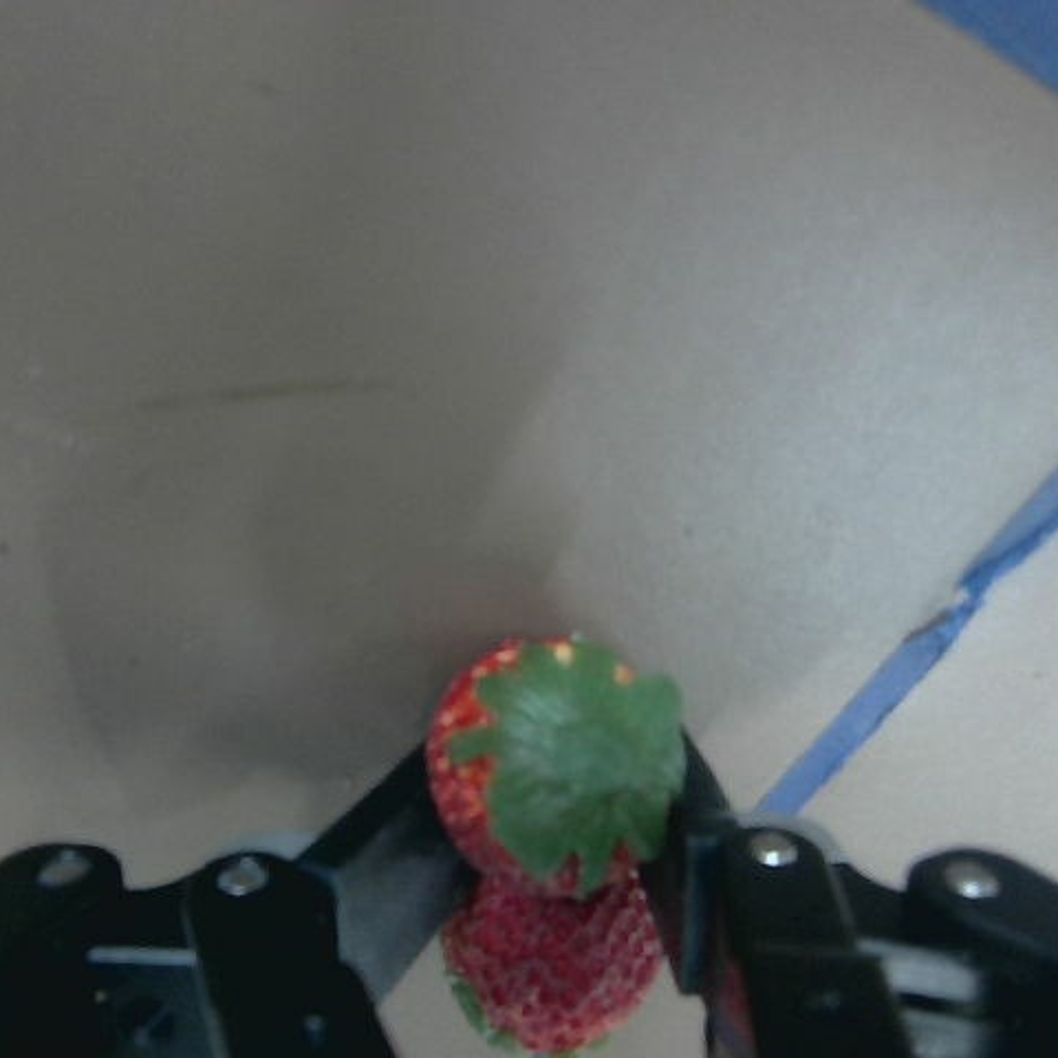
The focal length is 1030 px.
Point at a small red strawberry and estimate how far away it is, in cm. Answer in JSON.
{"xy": [556, 759], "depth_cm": 12.4}
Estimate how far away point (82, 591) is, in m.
0.112
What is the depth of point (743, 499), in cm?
12.8
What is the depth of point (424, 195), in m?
0.095
